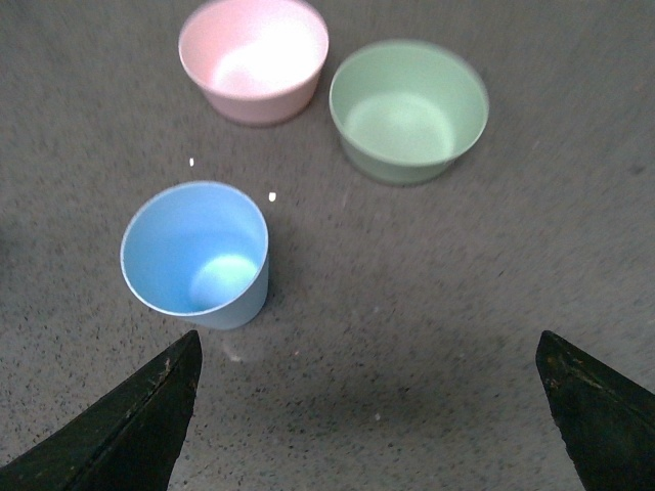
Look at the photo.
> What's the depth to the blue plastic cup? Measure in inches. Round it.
It's 11 inches away.
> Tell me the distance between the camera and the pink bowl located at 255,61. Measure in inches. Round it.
About 15 inches from the camera.
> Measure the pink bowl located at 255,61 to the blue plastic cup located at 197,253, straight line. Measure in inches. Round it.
I'd say 8 inches.
